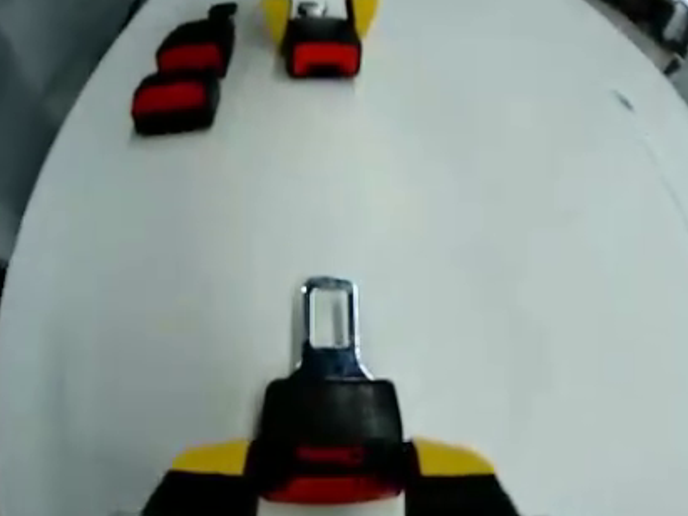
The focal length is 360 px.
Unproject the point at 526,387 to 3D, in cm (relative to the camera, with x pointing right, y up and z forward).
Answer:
(8.9, -6.0, 14.6)

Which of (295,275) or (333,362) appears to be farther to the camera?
(295,275)

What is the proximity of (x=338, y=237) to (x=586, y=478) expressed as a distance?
0.186m

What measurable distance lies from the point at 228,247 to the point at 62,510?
15.1cm

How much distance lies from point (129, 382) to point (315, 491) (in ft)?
0.290

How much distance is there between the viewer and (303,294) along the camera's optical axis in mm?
149

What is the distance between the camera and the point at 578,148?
0.247 meters

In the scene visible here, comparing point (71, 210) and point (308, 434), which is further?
point (71, 210)

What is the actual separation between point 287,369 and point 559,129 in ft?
0.951

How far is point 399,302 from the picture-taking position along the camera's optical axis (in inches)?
6.18

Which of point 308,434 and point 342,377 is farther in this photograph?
point 342,377

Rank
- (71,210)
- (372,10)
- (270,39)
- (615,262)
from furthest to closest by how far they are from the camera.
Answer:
(270,39)
(372,10)
(615,262)
(71,210)

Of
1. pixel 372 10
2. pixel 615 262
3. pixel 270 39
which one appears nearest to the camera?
pixel 615 262

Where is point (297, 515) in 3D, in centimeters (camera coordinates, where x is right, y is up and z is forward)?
(-1.6, -9.9, 11.0)

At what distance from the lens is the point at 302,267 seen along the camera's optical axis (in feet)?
0.518

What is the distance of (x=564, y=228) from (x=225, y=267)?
20.4 cm

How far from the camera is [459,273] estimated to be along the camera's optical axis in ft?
0.553

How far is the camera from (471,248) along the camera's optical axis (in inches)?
6.95

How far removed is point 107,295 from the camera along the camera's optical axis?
137 mm

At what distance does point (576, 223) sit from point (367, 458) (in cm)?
20.1

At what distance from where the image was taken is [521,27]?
14.78 inches

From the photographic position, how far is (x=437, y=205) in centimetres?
18.6

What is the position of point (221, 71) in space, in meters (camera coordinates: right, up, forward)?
(-0.079, 0.128, 0.205)
